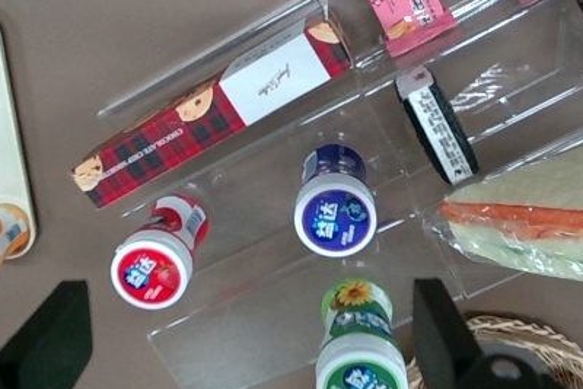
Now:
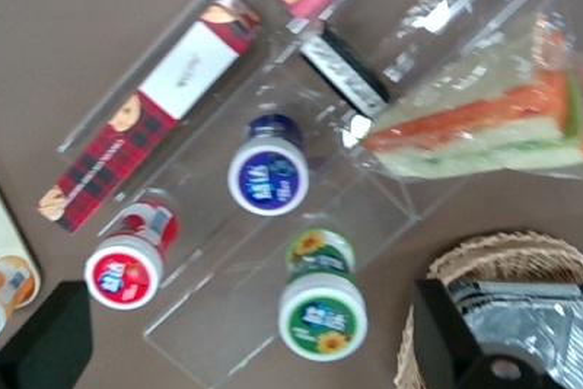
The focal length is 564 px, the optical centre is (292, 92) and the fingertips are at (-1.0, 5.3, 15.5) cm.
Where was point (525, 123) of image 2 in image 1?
out of view
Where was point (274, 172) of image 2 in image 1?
[345, 214]
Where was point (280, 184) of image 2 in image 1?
[348, 227]
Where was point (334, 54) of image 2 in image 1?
[437, 110]
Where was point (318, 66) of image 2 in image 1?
[417, 117]
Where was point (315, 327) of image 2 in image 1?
out of view
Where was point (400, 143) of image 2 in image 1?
[485, 222]
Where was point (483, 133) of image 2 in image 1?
out of view
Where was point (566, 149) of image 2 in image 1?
out of view
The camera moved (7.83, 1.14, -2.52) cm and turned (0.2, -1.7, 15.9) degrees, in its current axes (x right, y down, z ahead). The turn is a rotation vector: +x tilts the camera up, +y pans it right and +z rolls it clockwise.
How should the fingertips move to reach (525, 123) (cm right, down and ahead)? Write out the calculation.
In image 1: out of view, so can't triangulate
Estimated depth ≈ 29.9 cm
Right of the camera = (x − centre x) × depth ÷ focal length = (525 − 292) × 29.9 ÷ 564 = 12.4 cm
Down from the camera = (y − centre y) × depth ÷ focal length = (123 − 92) × 29.9 ÷ 564 = 1.6 cm
Offset = (right, down, depth) − fingertips = (12.4, 1.6, 29.9) − (-1.0, 5.3, 15.5) = (13.4, -3.7, 14.4) cm
Between the fingers? no
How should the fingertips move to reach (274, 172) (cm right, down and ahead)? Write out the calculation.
In image 1: (345, 214)
Lens distortion: small
Corrected for the turn = (345, 214) rotated by (-0.2, 1.7, -15.9) degrees = (394, 195)
Shift in x = 394 − 274 = 120 px
Pixels from centre = 394 − 292 = 102 px
Depth = (focal length × move right − pixels from centre × move ahead) ÷ shift = (564 × 7.83 − 102 × (-2.52)) ÷ 120 = (4416.12 − (-257.04)) ÷ 120 = 4673.16 ÷ 120 = 38.9 cm
Right of the camera = (x − centre x) × depth ÷ focal length = (274 − 292) × 38.9 ÷ 564 = -1.2 cm
Down from the camera = (y − centre y) × depth ÷ focal length = (172 − 92) × 38.9 ÷ 564 = 5.5 cm
Offset = (right, down, depth) − fingertips = (-1.2, 5.5, 38.9) − (-1.0, 5.3, 15.5) = (-0.2, 0.2, 23.4) cm
Between the fingers? no
